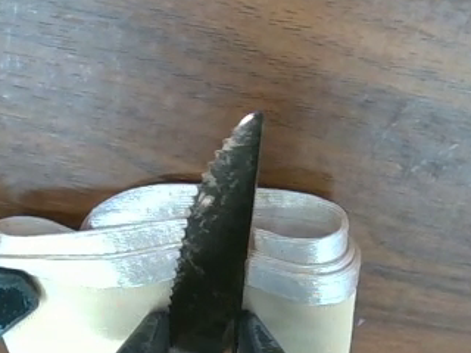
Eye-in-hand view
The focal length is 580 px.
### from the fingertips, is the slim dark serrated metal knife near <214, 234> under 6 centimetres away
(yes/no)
yes

